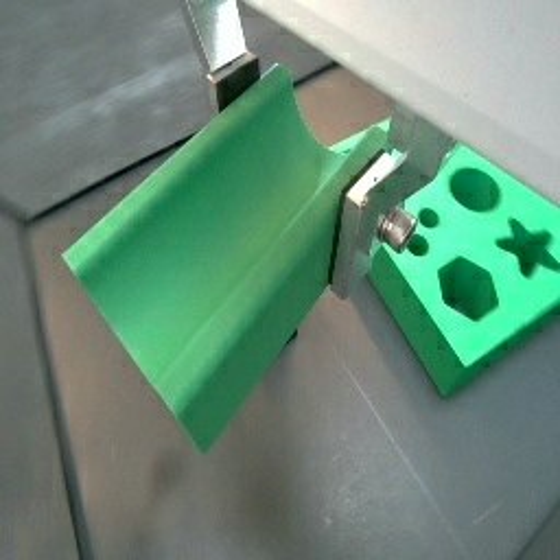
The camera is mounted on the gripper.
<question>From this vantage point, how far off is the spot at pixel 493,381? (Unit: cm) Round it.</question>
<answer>The camera is 31 cm from the spot at pixel 493,381.</answer>
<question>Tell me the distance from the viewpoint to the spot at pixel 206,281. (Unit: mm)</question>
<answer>It's 124 mm away.</answer>
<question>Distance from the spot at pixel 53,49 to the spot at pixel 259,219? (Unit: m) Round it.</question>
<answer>I get 0.45 m.</answer>
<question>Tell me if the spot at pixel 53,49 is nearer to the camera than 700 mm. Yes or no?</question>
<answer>yes</answer>
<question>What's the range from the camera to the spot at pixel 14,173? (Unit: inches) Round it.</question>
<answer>Around 17 in.</answer>
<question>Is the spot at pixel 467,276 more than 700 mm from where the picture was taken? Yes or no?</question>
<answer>no</answer>
